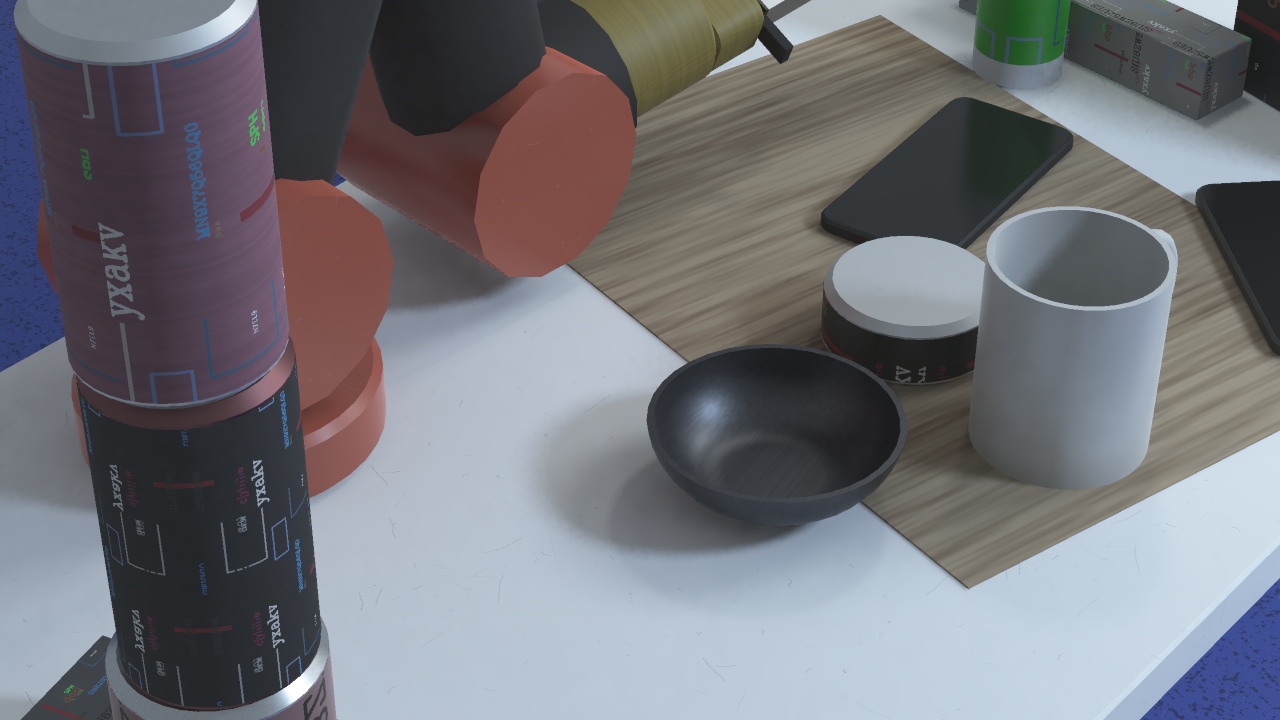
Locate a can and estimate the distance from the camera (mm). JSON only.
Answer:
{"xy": [905, 309], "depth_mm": 1182}

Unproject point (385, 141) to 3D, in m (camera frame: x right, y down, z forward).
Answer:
(-0.123, -0.106, 1.210)

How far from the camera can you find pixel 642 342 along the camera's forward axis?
4.006ft

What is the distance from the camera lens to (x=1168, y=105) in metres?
1.41

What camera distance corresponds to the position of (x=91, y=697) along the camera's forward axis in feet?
3.18

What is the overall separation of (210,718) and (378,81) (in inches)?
18.14

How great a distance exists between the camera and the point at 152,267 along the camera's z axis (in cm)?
70.1

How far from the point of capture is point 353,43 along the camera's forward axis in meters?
1.06

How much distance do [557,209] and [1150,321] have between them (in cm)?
29.9

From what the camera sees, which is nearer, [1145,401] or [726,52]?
[1145,401]

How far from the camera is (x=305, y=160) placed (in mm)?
1065

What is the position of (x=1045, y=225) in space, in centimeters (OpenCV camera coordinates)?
(18.4, -6.1, 113.9)

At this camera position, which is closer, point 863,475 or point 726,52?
point 863,475

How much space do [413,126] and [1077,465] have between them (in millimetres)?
348

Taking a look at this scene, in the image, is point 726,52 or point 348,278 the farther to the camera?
point 726,52

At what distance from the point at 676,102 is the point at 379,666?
47.7 cm

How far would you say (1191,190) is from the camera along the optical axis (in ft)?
4.38

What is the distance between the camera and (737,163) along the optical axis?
1.35m
